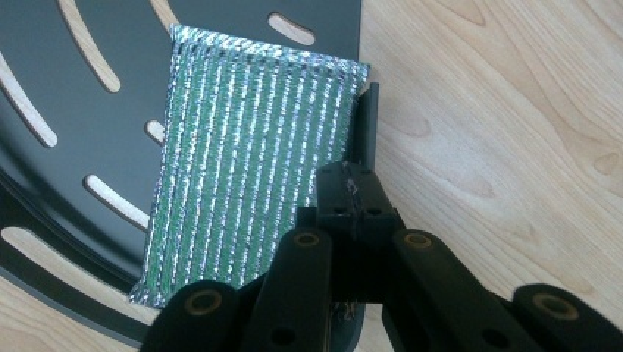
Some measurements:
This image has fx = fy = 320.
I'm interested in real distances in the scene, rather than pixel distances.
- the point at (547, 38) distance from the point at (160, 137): 21.0 cm
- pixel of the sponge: (246, 172)
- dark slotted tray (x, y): (66, 147)
